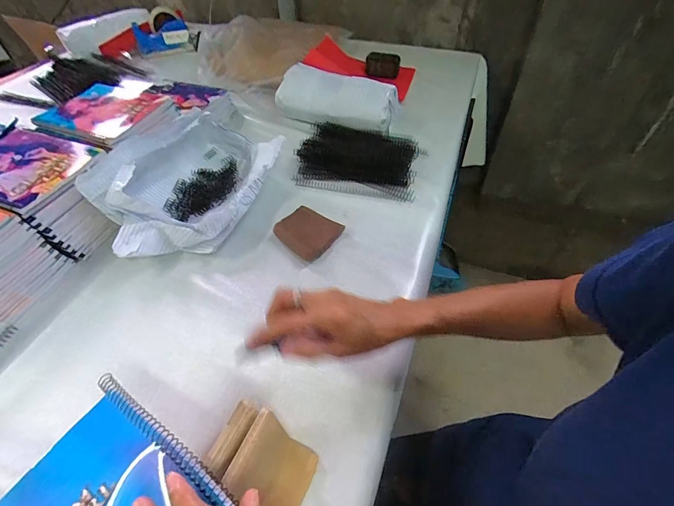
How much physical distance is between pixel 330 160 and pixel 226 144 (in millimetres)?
219

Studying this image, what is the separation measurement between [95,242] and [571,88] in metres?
1.266

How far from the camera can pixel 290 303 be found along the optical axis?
317 mm

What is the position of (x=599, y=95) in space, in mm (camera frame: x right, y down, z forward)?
(807, -485, 1046)

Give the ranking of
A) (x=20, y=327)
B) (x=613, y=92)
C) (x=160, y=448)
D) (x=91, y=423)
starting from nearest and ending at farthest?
1. (x=160, y=448)
2. (x=91, y=423)
3. (x=20, y=327)
4. (x=613, y=92)

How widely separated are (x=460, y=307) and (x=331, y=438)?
19.9 centimetres

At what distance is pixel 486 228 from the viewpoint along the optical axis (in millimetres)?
1453

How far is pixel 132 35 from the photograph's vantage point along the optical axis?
3.430 ft

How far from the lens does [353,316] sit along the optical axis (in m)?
0.314

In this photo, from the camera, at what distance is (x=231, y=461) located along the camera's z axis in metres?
0.263

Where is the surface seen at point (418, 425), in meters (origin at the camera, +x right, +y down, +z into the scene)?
(0.290, 0.615, 1.210)

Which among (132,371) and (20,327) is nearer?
(132,371)

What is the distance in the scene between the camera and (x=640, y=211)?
1.273 metres

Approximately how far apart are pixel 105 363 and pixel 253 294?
203mm

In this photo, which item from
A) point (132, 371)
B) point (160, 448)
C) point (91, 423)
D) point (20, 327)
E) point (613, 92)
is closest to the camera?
point (160, 448)

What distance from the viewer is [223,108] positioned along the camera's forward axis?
78.2cm

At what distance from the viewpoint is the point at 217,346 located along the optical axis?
442 millimetres

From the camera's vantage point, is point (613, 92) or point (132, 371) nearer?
point (132, 371)

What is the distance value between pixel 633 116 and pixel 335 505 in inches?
54.61

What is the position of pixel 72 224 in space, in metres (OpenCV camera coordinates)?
(-0.406, -0.044, 0.522)

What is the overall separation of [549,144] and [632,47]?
12.31 inches

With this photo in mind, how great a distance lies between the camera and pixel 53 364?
0.440 m

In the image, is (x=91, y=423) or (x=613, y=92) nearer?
(x=91, y=423)
